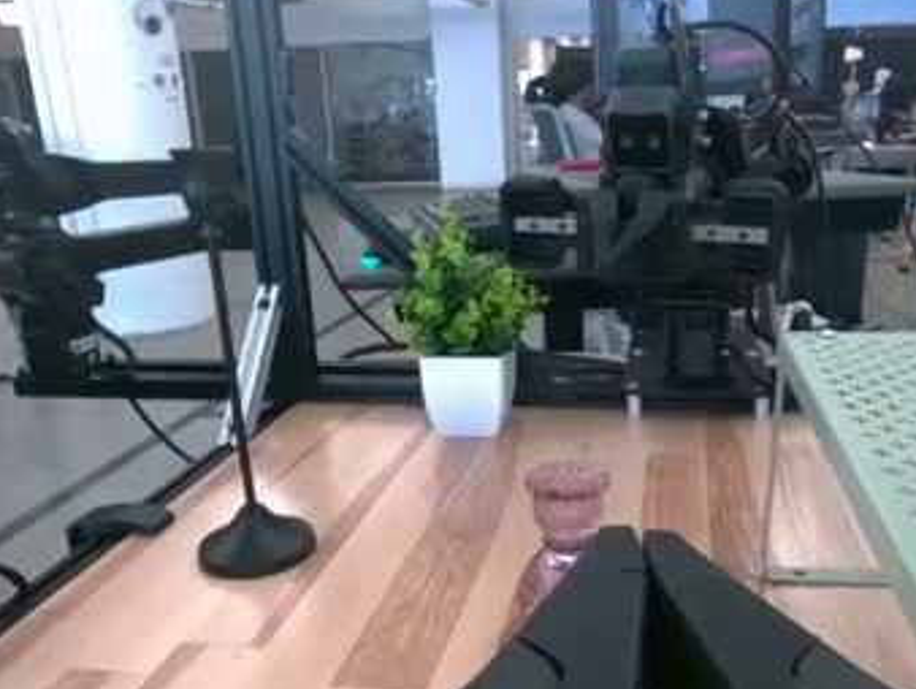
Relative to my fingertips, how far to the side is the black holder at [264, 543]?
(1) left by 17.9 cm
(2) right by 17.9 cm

(1)

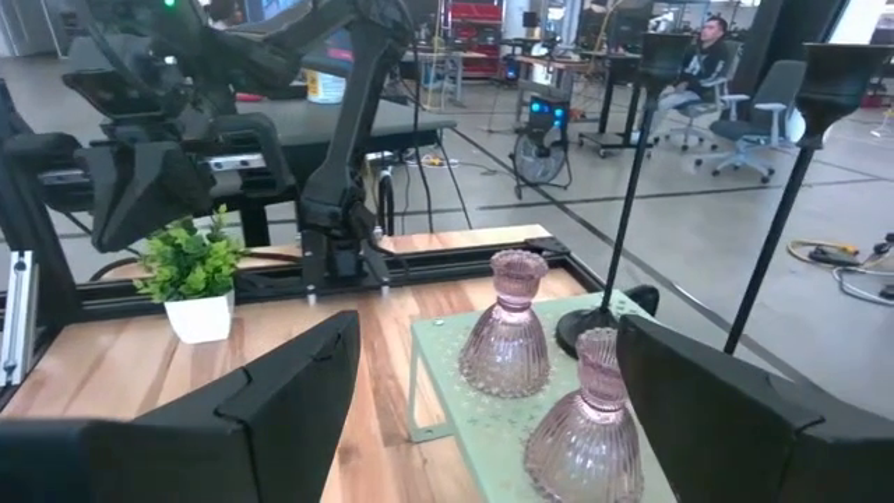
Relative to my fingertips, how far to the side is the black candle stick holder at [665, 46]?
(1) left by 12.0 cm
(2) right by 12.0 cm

(2)

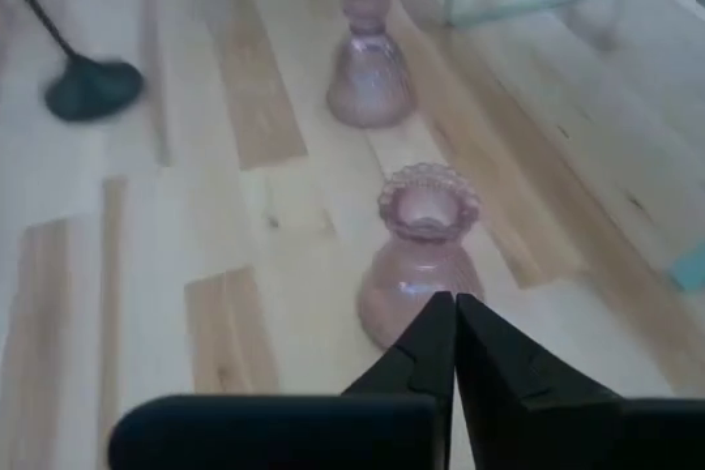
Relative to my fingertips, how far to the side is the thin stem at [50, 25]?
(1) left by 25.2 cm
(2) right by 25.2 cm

(1)

